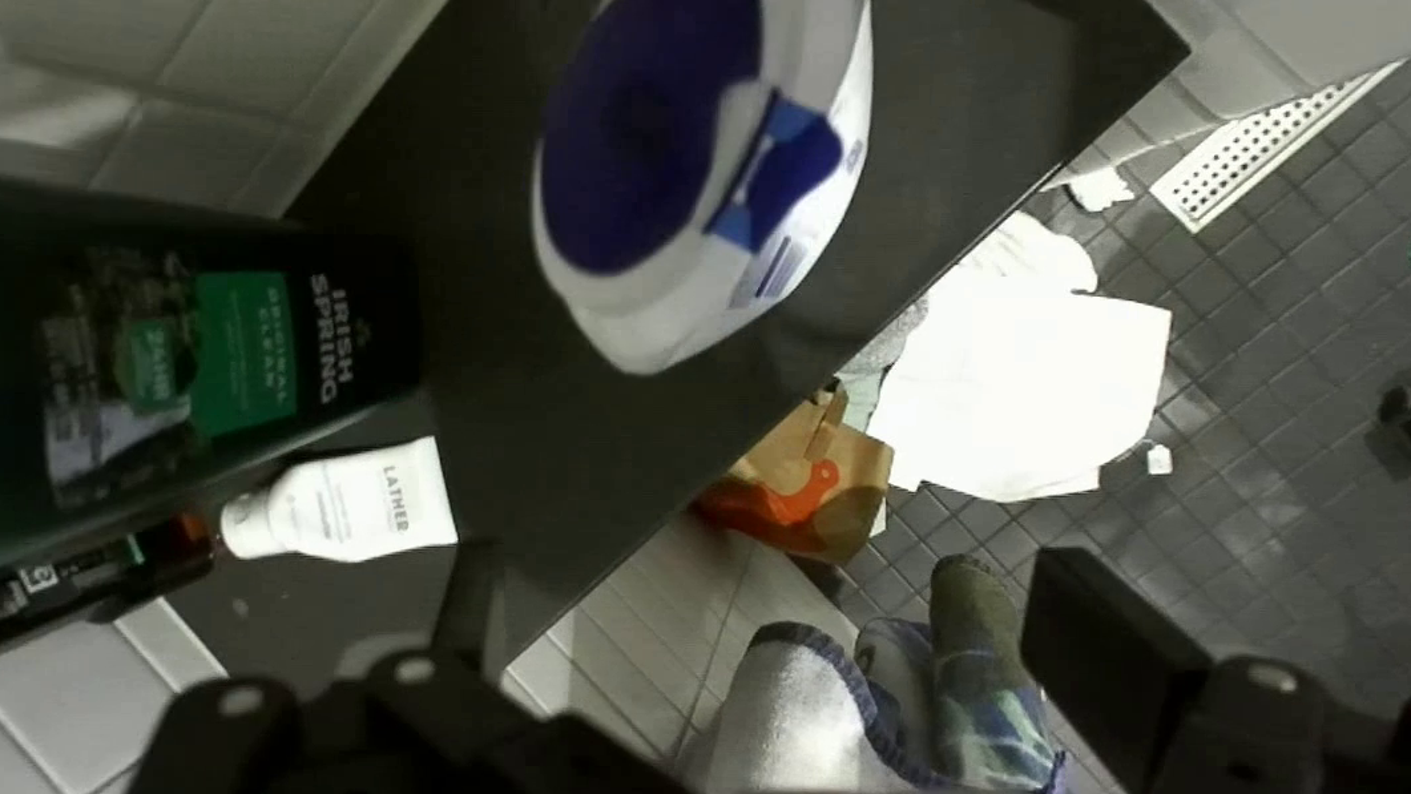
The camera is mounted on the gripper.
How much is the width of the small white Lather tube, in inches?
1.8 in
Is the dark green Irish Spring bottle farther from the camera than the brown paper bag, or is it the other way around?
The brown paper bag
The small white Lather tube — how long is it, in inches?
4.0 in
